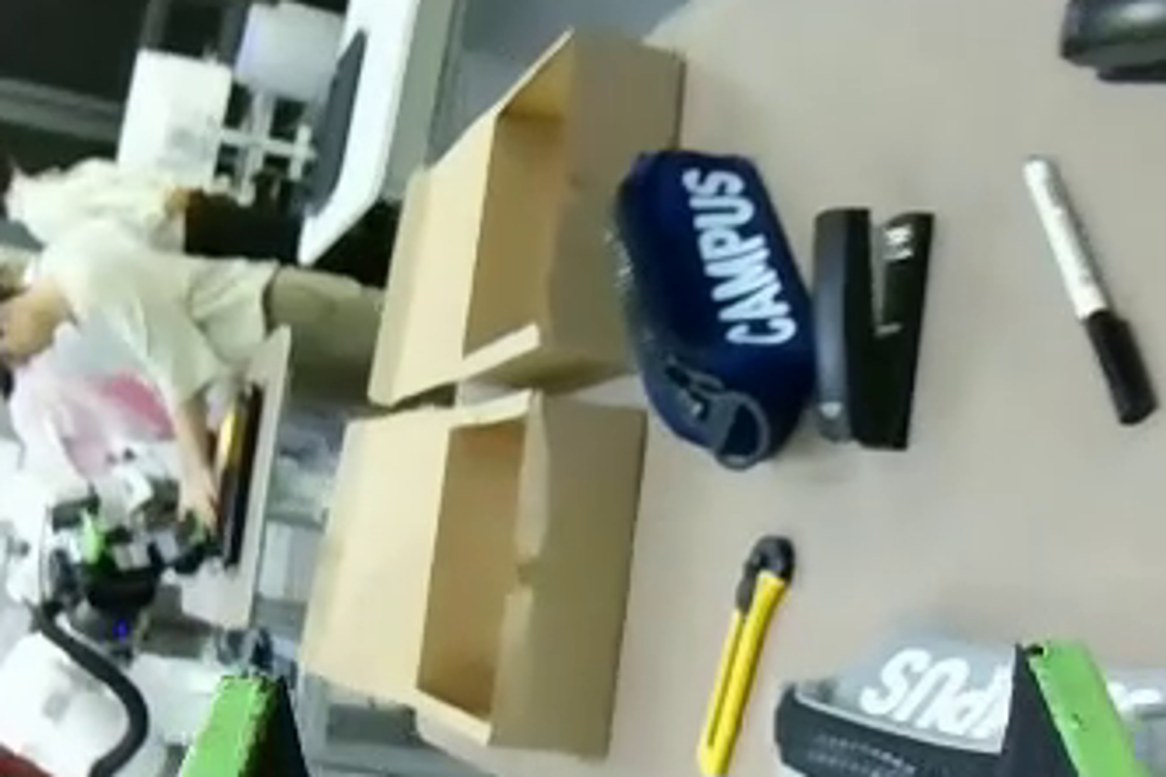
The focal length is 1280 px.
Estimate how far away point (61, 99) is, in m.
5.96
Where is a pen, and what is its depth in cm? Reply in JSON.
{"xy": [1122, 365], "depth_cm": 47.0}
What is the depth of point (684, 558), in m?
0.80
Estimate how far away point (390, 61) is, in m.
2.02
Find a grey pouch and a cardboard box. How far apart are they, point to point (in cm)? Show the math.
Grey pouch: at (898, 733), depth ≈ 45.7 cm
Cardboard box: at (498, 285), depth ≈ 104.5 cm
Offset across the image ≈ 27.5 cm
Depth offset = 104.5 − 45.7 = 58.8 cm
Total distance = √(offset across the image² + depth offset²) = √(27.5² + 58.8²) = 64.9 cm
